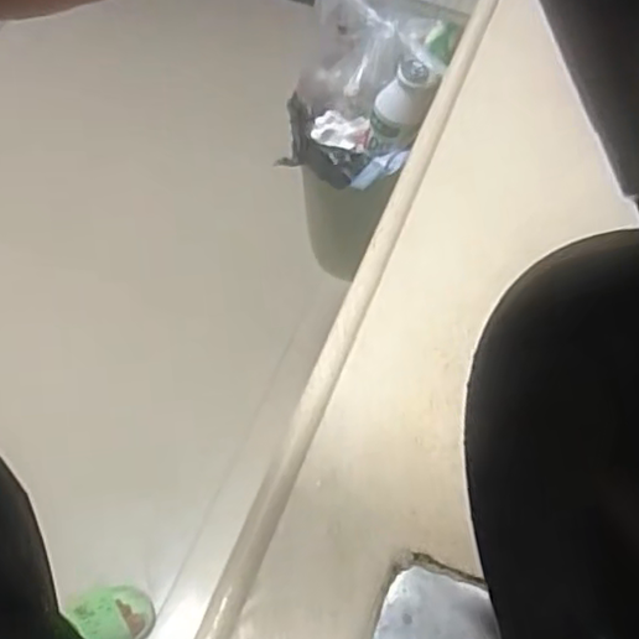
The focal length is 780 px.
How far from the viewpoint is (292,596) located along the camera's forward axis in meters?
0.484

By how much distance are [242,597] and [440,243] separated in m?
0.339

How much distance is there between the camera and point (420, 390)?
0.584 meters

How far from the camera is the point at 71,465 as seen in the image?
1391mm

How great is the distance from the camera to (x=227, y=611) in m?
0.476

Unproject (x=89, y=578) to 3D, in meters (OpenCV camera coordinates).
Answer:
(-0.395, 0.443, 1.328)

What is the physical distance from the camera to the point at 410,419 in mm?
570

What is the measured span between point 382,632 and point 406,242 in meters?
0.316

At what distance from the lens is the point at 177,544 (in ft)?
4.503

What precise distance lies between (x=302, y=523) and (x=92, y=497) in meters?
0.974

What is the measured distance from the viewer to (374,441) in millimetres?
555

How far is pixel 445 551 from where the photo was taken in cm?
51.1

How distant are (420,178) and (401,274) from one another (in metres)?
0.110

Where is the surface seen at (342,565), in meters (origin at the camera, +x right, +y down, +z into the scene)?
(0.014, 0.156, 0.497)

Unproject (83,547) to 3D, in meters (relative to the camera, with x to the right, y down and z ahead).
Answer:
(-0.412, 0.396, 1.346)

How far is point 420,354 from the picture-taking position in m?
0.601
